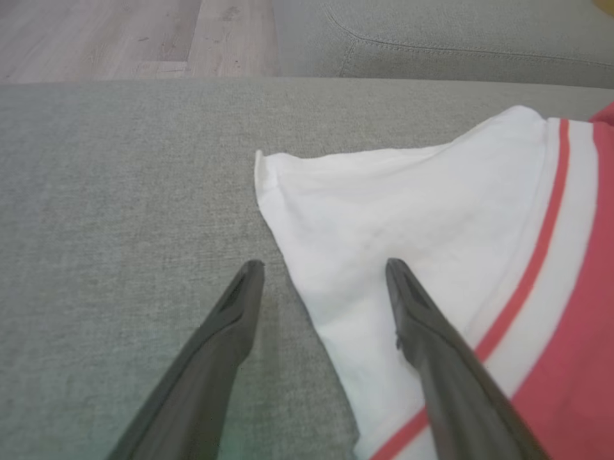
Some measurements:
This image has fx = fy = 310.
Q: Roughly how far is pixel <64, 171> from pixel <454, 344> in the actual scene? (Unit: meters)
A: 0.177 m
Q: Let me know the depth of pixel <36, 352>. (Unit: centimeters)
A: 10.0 cm
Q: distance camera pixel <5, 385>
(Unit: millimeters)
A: 93 mm
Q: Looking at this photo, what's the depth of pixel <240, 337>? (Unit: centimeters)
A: 8.0 cm
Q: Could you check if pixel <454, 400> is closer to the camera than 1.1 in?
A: nope
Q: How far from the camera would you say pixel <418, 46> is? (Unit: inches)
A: 15.1 in
